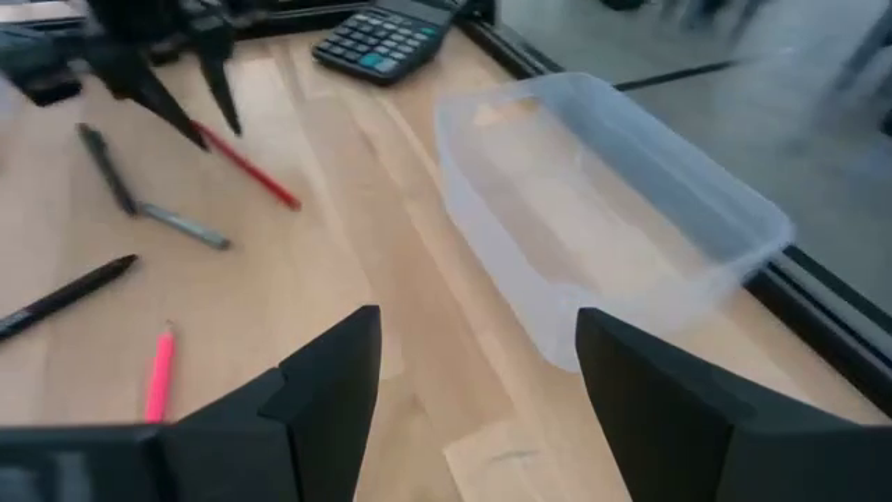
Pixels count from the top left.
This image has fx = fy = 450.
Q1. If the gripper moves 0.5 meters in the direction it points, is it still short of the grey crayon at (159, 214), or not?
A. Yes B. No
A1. B.

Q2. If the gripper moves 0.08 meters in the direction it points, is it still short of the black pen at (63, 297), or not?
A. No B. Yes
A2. B.

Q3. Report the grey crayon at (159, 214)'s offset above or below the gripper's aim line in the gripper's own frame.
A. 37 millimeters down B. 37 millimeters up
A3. A.

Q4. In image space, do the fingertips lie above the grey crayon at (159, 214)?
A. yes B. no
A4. B.

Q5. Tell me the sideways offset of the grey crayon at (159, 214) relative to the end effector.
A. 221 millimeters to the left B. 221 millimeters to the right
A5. A.

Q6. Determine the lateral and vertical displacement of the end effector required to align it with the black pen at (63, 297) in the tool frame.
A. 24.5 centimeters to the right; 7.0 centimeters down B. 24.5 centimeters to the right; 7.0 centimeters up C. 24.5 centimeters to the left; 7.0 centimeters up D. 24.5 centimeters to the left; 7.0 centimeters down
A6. D.

